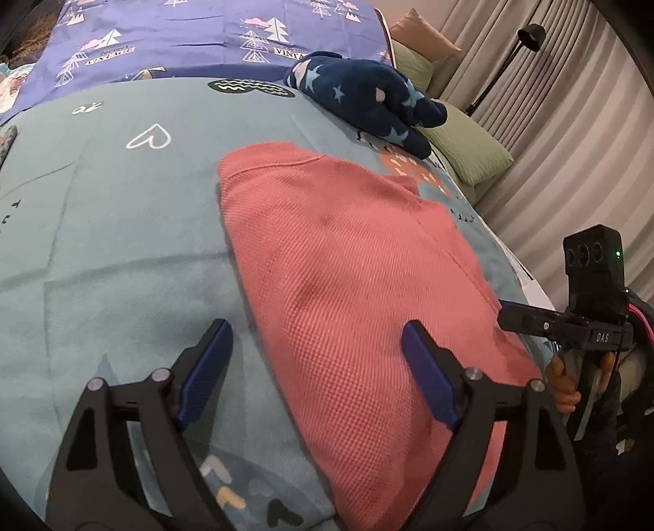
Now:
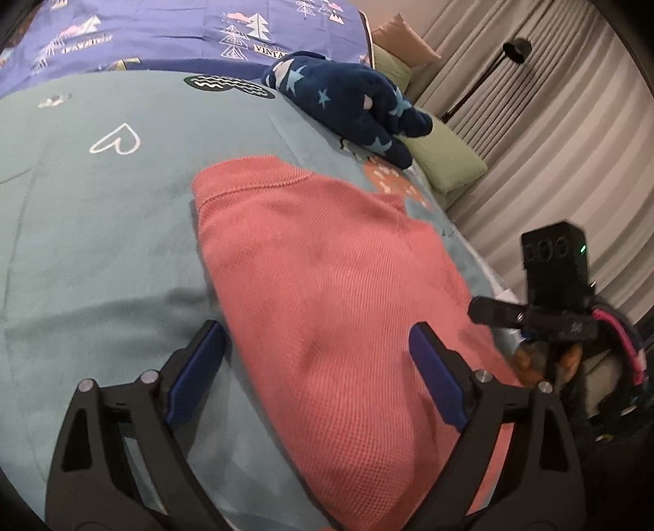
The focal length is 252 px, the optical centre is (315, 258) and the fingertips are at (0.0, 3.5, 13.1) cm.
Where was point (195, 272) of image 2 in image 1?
[217, 236]
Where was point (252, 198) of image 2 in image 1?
[269, 173]
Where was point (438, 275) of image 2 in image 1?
[450, 252]
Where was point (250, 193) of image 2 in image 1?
[267, 170]
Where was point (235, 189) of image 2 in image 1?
[255, 167]
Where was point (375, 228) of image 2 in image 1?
[384, 204]
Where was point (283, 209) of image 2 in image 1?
[295, 183]
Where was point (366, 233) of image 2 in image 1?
[373, 208]
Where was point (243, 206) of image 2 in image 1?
[261, 180]
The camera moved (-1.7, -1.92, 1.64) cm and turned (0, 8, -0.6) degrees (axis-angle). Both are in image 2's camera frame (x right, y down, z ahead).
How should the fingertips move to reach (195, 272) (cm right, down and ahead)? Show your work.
Same point in image 1: (217, 236)
Lens distortion: small
With the camera's turn undone = (217, 236) rotated by (0, -8, 0.6) degrees = (174, 233)
Parallax in y = 233 − 272 = -39 px
Pixels from centre = 233 − 258 = -25 px
Depth = (focal length × move down − pixels from centre × move ahead) ÷ parallax = (252 × (-1.92) − (-25) × 1.64) ÷ (-39) = (-483.84 − (-41)) ÷ (-39) = -442.84 ÷ (-39) = 11.4 cm
Right of the camera ≈ -5.9 cm
Down from the camera ≈ 0.7 cm
Offset = (right, down, depth) − fingertips = (-5.9, 0.7, 11.4) − (0.0, 3.5, 13.1) = (-5.9, -2.8, -1.7) cm
Between the fingers? no
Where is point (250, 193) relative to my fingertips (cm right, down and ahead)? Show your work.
Same point in image 1: (267, 170)
Lens distortion: too large to triangulate
Depth by eye ≈ 13.2 cm
Right of the camera ≈ -3.6 cm
Down from the camera ≈ -3.6 cm
Offset = (right, down, depth) − fingertips = (-3.6, -3.6, 13.2) − (0.0, 3.5, 13.1) = (-3.6, -7.1, 0.1) cm
Between the fingers? no
